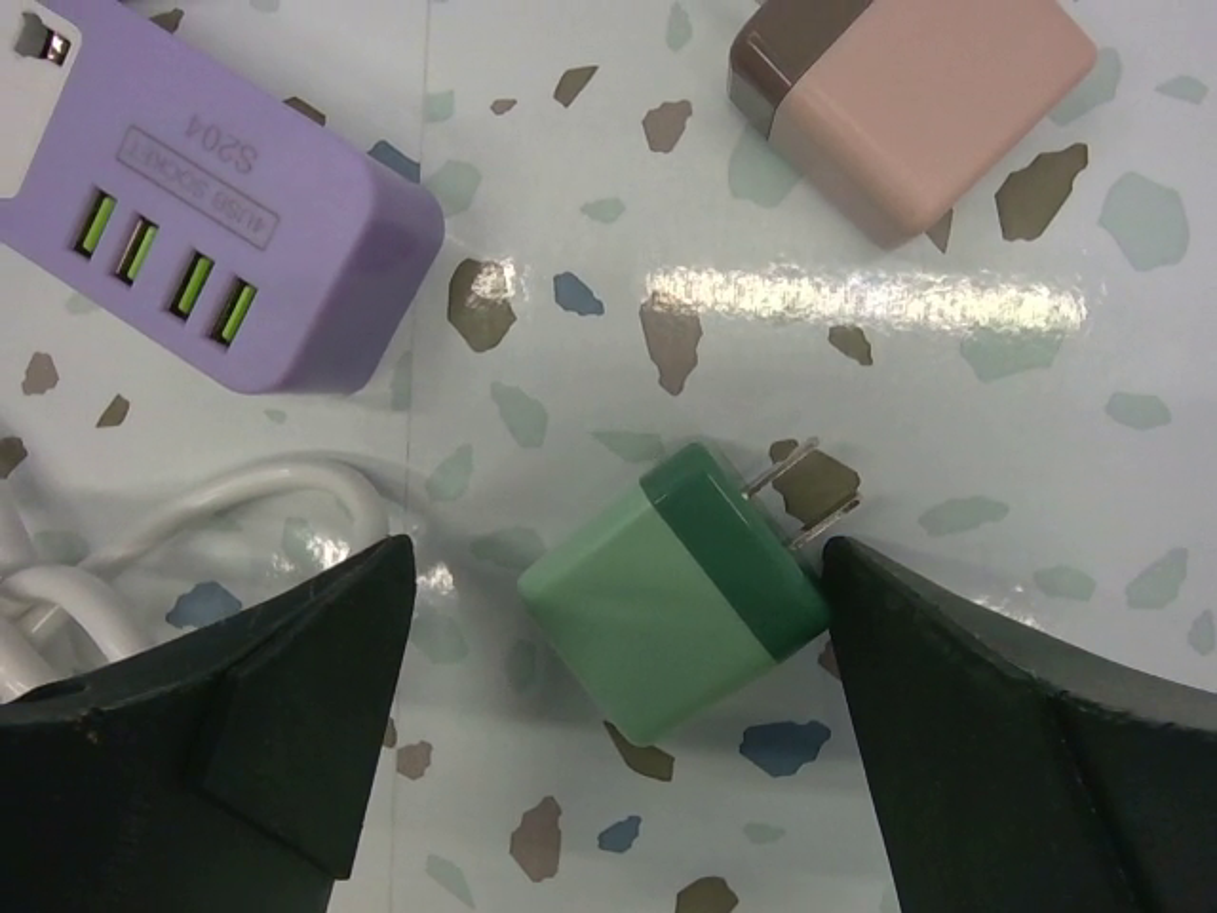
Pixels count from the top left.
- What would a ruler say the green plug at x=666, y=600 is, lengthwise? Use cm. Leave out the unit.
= 6.7
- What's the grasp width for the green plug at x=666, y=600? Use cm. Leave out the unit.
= 4.3
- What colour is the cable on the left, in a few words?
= It's white.
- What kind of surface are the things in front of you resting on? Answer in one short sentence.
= They are on a shiny, pale surface with a terrazzo-style speckled pattern.
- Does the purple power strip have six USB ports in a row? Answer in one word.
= Four
